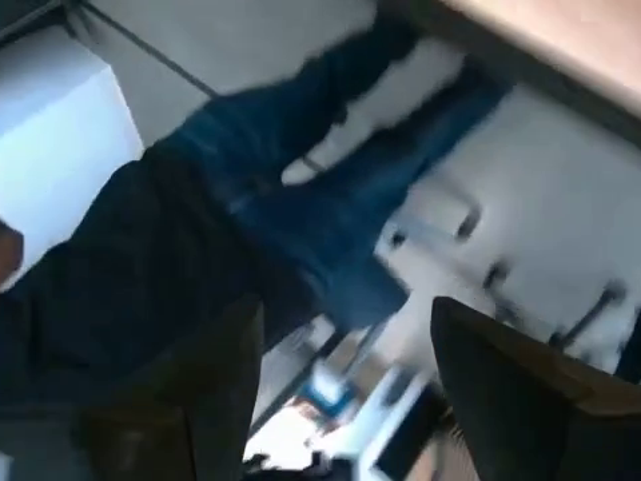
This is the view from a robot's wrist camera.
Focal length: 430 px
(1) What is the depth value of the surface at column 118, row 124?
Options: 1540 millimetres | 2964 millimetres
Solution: 2964 millimetres
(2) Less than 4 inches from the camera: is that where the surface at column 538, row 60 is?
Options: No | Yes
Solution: No
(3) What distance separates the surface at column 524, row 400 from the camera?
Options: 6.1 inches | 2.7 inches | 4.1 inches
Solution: 2.7 inches
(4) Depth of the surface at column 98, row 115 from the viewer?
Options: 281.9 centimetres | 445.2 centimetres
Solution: 281.9 centimetres
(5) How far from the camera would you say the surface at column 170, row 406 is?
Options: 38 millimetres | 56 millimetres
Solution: 56 millimetres
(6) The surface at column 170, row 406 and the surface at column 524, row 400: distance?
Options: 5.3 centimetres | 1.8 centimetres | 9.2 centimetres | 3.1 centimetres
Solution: 5.3 centimetres
